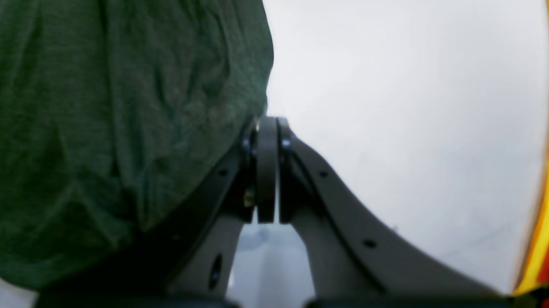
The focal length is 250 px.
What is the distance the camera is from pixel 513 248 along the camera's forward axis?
20.8cm

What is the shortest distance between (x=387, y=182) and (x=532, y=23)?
0.147 meters

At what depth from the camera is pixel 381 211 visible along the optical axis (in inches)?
7.38

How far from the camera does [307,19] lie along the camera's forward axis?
15.3 cm

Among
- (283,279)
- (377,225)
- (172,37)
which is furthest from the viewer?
(283,279)

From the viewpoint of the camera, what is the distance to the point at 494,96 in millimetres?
177

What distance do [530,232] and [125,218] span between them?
1.039ft

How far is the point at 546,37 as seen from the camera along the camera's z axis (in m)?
0.171

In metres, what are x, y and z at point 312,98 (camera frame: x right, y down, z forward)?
(0.025, -0.036, 0.164)

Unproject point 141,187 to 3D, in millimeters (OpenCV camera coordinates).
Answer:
(-82, 21, 150)

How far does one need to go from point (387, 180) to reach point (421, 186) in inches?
1.09

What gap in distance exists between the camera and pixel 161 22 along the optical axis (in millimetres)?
138

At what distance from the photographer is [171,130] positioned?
0.147 metres

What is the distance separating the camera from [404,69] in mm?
166

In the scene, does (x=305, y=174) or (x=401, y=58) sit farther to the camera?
(x=401, y=58)

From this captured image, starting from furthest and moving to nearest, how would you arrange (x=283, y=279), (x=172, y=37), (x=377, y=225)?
(x=283, y=279)
(x=172, y=37)
(x=377, y=225)

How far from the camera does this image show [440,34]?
0.163m

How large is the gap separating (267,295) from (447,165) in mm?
169

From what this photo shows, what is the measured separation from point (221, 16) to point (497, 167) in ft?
0.743

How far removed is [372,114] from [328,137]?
0.113 feet

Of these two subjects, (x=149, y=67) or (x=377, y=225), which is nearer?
(x=377, y=225)

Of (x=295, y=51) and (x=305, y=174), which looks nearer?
(x=305, y=174)

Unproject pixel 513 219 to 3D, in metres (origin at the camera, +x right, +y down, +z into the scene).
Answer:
(0.196, 0.054, 0.201)
